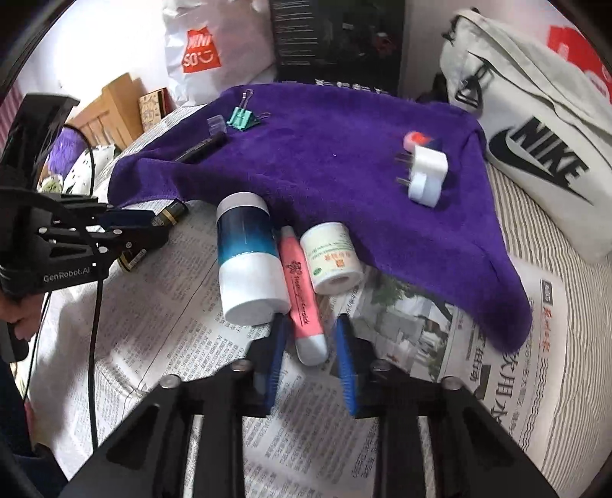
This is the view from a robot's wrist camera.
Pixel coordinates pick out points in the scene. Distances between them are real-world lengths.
1. What's the distance between the spot at (238, 133) and the spot at (390, 166)?
Close to 17.9 cm.
2. is the spot at (238, 133) closer than 30 cm to the camera
Return a boolean.
true
3. Please identify which of the spot at (390, 166) and the spot at (368, 77) is nearest the camera.
Closer: the spot at (390, 166)
4. Less than 18 cm between the lens and the spot at (329, 84)? Return a boolean.
false
